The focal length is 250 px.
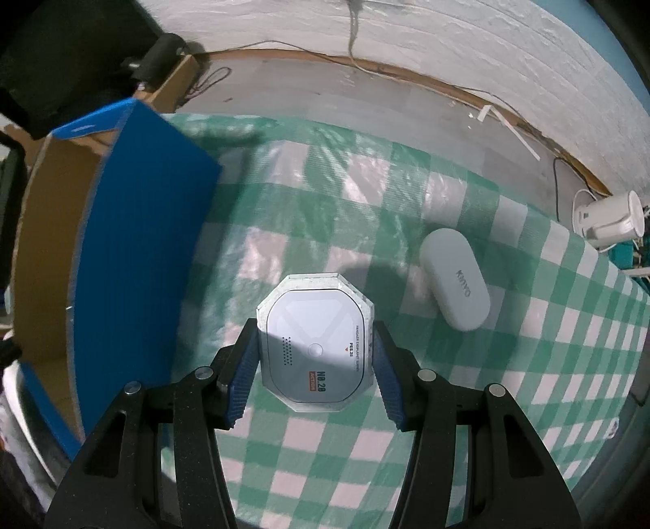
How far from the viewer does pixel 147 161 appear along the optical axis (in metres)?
0.120

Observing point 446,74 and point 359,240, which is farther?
point 446,74

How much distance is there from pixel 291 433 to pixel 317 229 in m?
0.167

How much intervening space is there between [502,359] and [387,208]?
6.52 inches

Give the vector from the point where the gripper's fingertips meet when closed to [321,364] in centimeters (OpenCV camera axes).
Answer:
(0.2, 0.8, -2.4)

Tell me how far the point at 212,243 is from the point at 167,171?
6.9 cm

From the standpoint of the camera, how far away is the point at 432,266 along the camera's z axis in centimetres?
14.9

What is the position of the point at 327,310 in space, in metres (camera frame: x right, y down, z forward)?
(0.005, 0.020, 0.105)

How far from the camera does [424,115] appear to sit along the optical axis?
54.4 cm

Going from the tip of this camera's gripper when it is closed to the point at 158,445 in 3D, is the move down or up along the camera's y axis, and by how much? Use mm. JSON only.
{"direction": "down", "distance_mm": 19}

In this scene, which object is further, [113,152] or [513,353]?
[513,353]

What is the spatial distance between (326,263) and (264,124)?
0.416 feet

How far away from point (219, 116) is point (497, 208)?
253 mm

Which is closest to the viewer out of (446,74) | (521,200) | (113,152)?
(113,152)

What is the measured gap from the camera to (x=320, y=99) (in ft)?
1.940

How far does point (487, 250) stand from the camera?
0.160 metres

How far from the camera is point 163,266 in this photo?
6.37 inches

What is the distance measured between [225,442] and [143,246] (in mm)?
178

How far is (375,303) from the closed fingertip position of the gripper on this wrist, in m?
0.064

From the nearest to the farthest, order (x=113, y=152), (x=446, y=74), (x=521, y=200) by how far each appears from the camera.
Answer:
(x=113, y=152), (x=521, y=200), (x=446, y=74)

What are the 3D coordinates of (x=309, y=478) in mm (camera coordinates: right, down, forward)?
(-4, 201, 171)

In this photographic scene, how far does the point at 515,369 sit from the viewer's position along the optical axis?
0.514 feet

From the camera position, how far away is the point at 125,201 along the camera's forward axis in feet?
0.373

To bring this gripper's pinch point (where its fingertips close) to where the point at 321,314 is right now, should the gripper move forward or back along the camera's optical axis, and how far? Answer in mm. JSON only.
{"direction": "back", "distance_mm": 24}

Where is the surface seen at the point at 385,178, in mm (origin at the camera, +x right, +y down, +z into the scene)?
(51, -61, 168)

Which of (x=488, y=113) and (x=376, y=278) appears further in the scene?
(x=488, y=113)

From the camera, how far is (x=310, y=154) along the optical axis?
172 millimetres
